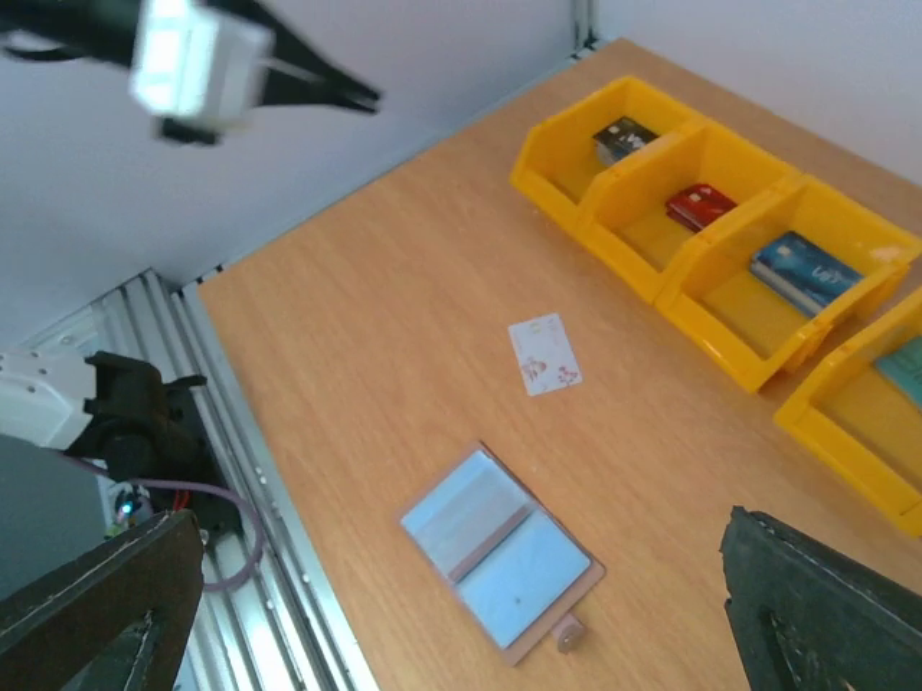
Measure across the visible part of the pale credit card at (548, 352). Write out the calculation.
Real size ≈ 5.3 cm
Edge pixels: (519, 362), (570, 346)
Apparent size = sqrt((570 - 519)^2 + (362 - 346)^2) = 53 px
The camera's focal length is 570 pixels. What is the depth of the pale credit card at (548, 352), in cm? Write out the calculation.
Depth = focal length * real size / apparent size = 570 * 5.3 / 53 = 57.0 cm
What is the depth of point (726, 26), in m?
0.669
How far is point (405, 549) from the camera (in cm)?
48.6
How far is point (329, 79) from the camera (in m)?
0.290
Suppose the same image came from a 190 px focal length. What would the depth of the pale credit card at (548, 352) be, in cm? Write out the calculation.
Depth = focal length * real size / apparent size = 190 * 5.3 / 53 = 19.0 cm
